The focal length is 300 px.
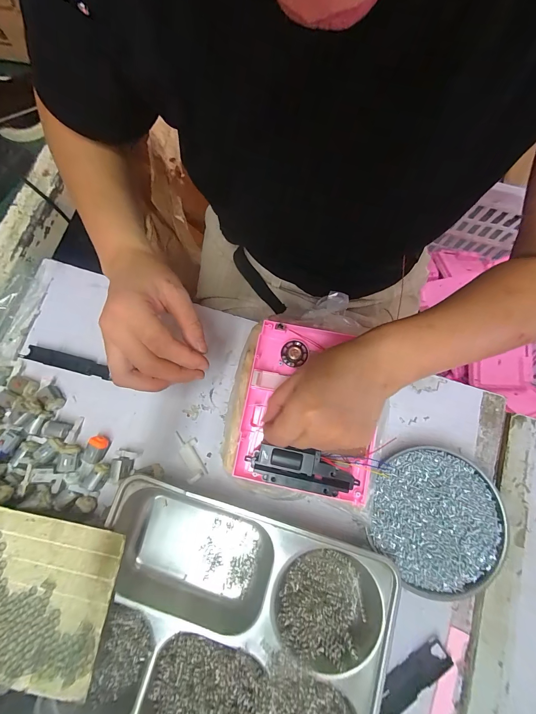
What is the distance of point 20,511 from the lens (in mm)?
285

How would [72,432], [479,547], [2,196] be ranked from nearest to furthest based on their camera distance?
[479,547] → [72,432] → [2,196]

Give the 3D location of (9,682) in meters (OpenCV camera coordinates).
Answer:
(-0.220, 0.277, 0.250)

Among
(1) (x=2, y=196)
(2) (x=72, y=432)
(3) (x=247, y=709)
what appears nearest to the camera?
(3) (x=247, y=709)

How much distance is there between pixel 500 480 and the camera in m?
0.313

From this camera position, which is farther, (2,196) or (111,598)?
(2,196)

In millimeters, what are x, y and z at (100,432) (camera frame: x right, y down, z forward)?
(-195, 88, 342)

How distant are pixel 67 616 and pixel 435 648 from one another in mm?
347

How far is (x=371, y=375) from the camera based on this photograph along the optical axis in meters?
0.234

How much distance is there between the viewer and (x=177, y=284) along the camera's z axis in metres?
0.265

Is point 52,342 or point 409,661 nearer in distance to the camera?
point 409,661

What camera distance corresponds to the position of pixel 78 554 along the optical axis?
27.5 cm

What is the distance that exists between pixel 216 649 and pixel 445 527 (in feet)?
0.798

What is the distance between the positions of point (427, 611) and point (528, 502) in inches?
5.97

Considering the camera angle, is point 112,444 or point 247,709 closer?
point 247,709

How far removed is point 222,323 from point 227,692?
0.354 meters

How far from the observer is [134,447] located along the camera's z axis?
0.340 m

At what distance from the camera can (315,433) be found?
225 millimetres

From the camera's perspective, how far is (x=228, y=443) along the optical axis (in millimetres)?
304

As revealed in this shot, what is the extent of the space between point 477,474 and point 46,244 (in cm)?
60.0

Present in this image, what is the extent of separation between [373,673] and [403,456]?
186 millimetres

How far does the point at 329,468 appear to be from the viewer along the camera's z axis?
10.89 inches

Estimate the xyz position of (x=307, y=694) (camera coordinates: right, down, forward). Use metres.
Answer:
(0.034, 0.290, 0.253)
